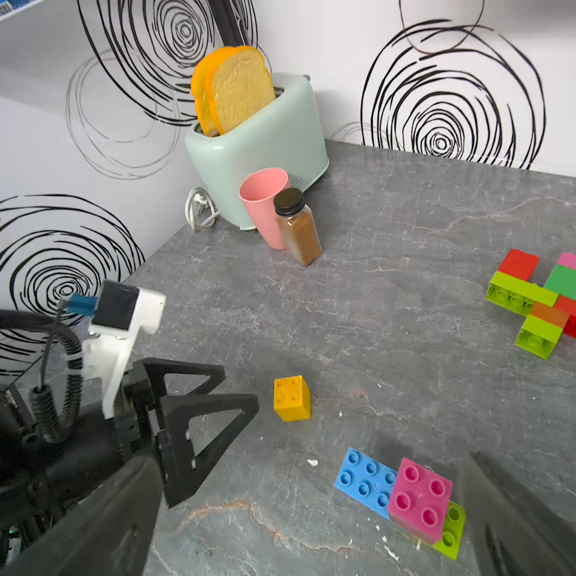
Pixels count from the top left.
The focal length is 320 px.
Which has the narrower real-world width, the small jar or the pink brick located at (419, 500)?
pink brick

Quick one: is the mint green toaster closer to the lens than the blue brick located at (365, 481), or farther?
farther

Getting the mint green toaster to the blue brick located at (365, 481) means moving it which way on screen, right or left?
right

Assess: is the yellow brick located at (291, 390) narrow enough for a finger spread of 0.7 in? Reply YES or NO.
NO

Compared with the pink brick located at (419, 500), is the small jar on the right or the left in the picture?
left

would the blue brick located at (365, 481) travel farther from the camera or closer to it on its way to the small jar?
farther

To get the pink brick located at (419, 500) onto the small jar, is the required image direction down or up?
up

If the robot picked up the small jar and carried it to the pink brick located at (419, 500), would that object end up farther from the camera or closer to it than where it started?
closer

